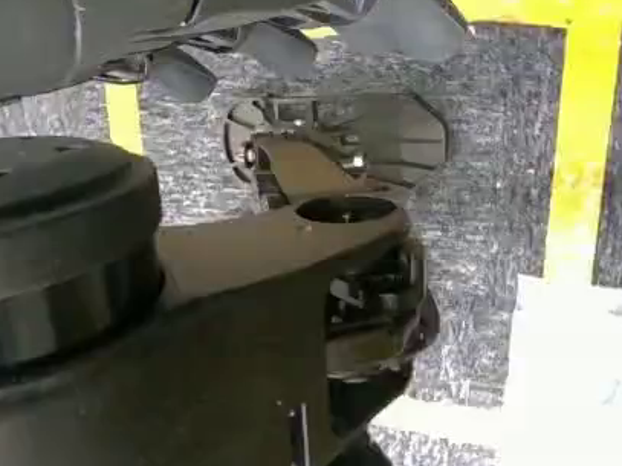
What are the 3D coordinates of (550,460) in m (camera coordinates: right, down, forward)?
(0.248, 0.236, 0.694)

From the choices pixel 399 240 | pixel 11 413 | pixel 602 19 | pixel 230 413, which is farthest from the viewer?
pixel 602 19

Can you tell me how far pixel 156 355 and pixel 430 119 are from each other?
1.558 feet

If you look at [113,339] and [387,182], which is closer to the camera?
[113,339]

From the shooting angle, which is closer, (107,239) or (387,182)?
(107,239)

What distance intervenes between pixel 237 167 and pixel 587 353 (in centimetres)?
39.6

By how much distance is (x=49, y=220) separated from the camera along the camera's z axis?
0.159 metres

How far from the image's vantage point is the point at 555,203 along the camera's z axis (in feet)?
1.993

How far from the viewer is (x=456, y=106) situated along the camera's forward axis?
23.98 inches

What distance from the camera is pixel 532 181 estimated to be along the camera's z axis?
1.992 ft

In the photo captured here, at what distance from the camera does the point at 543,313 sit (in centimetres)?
64.5

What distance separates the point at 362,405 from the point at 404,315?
0.043 meters

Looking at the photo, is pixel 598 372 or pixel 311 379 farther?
pixel 598 372

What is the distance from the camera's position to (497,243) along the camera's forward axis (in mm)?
638

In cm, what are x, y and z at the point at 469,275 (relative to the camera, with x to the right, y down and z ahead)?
(15.6, 4.2, 65.8)

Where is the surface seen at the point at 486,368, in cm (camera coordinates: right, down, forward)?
(18.0, 14.0, 68.5)

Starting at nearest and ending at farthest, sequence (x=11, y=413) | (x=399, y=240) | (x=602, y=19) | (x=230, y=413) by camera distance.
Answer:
(x=11, y=413), (x=230, y=413), (x=399, y=240), (x=602, y=19)

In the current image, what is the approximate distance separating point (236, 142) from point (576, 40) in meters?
0.338

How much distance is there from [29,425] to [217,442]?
66 millimetres

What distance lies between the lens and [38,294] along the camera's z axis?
0.164 metres

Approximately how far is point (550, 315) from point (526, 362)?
5.8 centimetres

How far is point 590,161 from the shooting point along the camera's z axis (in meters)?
0.585

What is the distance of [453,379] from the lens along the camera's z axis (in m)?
0.702
